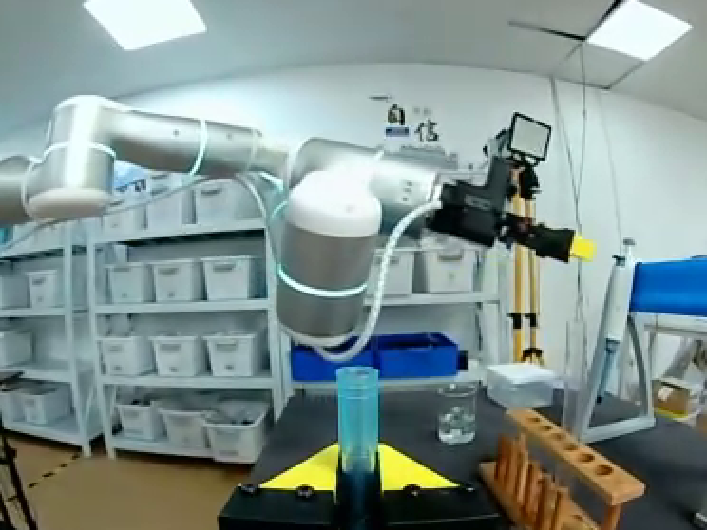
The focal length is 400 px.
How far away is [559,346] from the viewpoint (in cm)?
250.7

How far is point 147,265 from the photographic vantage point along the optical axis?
6.929 feet

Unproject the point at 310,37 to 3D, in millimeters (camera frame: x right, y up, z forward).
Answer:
(-285, 1516, 2340)

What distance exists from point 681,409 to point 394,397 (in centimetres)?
196.1

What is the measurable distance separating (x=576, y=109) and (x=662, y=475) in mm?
3099

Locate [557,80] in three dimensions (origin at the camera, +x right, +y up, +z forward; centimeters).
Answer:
(160.9, 151.8, 267.4)

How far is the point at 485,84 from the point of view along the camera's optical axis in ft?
8.743

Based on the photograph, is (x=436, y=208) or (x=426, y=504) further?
(x=436, y=208)

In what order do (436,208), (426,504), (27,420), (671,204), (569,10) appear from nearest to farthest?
(426,504) → (436,208) → (569,10) → (27,420) → (671,204)

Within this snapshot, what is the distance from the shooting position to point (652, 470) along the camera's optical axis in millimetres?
352

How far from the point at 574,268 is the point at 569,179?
663 mm

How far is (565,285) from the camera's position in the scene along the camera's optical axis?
2538 mm

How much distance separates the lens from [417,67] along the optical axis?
2673 millimetres

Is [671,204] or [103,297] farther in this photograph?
[671,204]

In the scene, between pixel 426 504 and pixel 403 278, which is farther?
pixel 403 278

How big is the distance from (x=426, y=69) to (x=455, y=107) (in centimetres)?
36.6

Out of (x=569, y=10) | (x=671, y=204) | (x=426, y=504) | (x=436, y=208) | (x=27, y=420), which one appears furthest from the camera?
(x=671, y=204)

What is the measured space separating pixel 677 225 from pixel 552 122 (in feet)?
4.770

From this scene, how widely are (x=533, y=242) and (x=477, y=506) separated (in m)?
0.407

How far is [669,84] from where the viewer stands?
2321 mm

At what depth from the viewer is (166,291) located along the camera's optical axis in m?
2.099

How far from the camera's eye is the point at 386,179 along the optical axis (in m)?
0.456

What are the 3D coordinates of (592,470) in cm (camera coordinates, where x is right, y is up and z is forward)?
(20.3, -16.9, 26.2)
